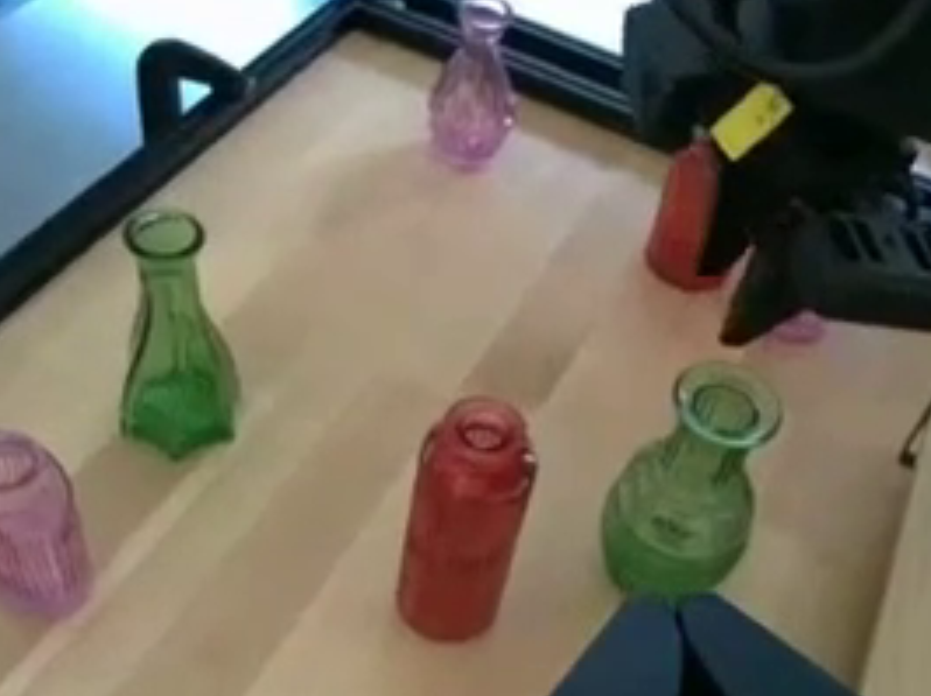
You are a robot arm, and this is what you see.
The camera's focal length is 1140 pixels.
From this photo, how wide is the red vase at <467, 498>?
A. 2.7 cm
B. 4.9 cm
B
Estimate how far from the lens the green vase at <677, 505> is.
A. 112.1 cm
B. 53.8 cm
B
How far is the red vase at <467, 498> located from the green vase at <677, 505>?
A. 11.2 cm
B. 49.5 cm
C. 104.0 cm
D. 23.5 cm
A
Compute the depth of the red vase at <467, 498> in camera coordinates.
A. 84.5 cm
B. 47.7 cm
B
